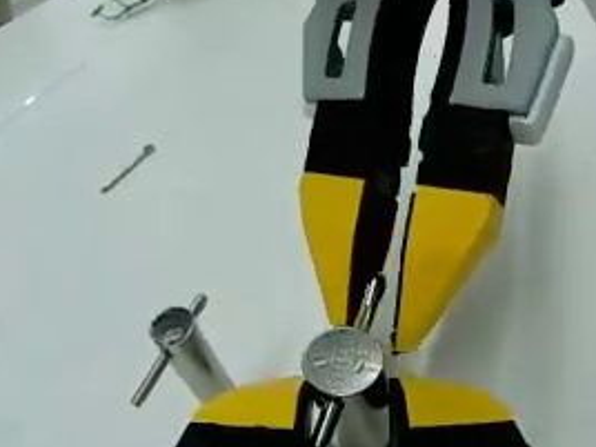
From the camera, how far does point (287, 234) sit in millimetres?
238

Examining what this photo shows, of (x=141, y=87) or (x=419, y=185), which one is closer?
(x=419, y=185)

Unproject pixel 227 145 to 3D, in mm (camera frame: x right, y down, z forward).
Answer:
(-47, -51, 310)

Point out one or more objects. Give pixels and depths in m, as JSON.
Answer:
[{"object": "held cotter pin", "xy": [368, 301], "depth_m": 0.130}]

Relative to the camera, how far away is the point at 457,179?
112mm

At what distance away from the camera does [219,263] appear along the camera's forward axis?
0.754 feet

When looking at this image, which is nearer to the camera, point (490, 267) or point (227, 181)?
point (490, 267)

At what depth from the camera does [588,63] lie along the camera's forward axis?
331 millimetres

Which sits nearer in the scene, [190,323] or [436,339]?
[190,323]

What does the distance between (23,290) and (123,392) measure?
4.04 inches

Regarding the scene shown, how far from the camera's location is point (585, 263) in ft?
0.618

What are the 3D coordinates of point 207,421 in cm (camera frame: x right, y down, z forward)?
(-1.8, 3.9, 8.7)

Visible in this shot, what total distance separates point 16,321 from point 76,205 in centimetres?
9.5

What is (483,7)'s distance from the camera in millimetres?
111

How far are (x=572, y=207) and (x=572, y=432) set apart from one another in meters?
0.124

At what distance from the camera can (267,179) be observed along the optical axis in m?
0.275

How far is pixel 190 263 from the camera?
9.19 inches

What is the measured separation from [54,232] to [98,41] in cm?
40.7
